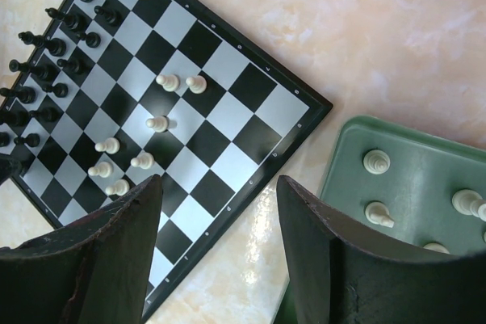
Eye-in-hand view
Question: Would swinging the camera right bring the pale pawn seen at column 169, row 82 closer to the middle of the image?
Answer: no

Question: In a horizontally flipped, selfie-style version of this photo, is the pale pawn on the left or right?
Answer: right

